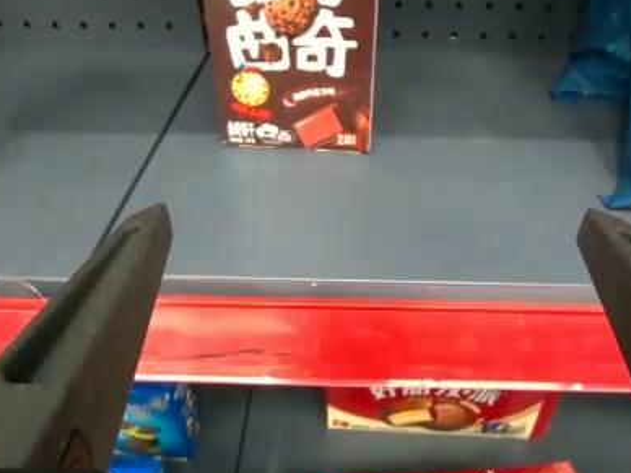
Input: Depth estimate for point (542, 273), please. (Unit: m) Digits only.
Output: 0.24
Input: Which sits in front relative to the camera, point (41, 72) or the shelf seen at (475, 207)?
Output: shelf seen at (475, 207)
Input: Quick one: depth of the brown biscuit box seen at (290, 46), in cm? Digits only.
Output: 30
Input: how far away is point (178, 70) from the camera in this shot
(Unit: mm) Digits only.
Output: 431
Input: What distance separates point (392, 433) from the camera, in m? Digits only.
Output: 0.62
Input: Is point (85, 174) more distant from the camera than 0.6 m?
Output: No.
